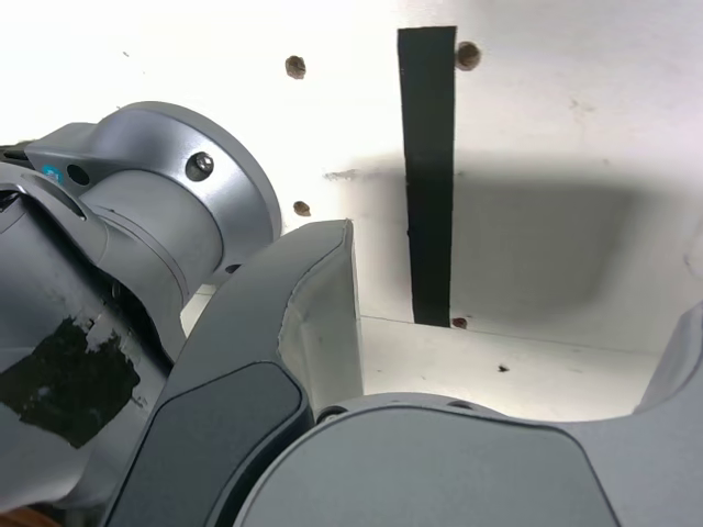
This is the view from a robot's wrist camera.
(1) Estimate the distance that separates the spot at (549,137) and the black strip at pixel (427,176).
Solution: 4.8 centimetres
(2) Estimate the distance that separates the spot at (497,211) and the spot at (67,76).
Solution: 20.6 centimetres
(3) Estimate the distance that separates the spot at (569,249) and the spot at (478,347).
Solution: 8.1 centimetres
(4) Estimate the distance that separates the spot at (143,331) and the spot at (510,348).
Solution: 18.3 centimetres
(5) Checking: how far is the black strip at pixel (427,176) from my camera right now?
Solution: 18.0 centimetres
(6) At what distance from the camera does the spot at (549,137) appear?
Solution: 15.6 centimetres
